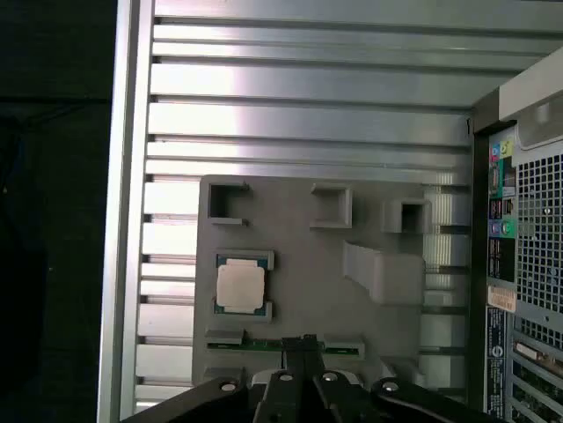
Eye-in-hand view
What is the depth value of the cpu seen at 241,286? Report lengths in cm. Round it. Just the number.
32
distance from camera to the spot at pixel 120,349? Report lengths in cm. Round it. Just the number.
34
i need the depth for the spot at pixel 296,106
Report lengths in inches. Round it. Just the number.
14
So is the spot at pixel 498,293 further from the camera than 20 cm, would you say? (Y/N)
Y
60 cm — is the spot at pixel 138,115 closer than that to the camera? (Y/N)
Y
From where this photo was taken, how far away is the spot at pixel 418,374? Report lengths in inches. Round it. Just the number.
12
